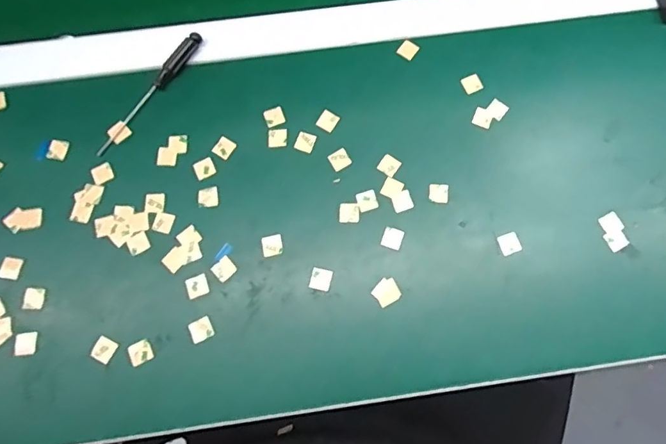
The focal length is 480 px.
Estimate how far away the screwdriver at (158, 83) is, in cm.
41.9
